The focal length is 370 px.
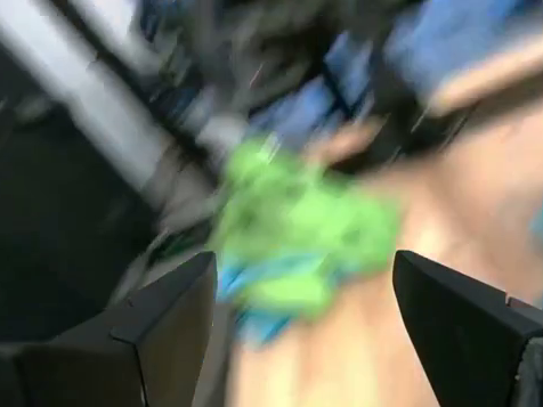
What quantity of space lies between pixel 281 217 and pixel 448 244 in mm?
232

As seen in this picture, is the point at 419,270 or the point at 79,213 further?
the point at 79,213

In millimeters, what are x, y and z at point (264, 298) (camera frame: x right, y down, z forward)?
(-10, 137, 536)

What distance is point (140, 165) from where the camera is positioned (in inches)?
134.70

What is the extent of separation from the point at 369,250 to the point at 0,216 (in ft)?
7.041

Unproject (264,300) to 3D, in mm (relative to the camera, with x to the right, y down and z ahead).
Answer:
(-10, 141, 539)

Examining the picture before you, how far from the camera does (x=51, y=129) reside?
7.516 feet

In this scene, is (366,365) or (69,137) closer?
(366,365)

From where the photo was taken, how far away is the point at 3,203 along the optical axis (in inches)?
78.83

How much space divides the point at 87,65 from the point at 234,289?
10.355 feet

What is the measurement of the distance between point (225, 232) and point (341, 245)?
184 mm

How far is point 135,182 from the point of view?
281.6 centimetres

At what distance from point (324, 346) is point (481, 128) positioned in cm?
43.9

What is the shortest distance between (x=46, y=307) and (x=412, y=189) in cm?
219.6

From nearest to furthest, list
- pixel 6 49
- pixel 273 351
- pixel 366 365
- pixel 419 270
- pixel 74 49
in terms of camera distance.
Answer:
pixel 419 270 → pixel 366 365 → pixel 273 351 → pixel 6 49 → pixel 74 49

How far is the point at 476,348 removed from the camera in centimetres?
6.9

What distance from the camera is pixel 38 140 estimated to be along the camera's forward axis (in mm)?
2215

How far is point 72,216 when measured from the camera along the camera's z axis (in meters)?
2.318

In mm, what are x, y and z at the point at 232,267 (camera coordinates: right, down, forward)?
(-64, 105, 609)

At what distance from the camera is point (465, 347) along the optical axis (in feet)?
0.236

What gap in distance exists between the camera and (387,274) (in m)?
0.520

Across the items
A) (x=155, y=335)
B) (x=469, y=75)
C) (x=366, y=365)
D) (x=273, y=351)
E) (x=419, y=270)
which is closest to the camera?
(x=155, y=335)

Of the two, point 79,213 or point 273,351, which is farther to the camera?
point 79,213
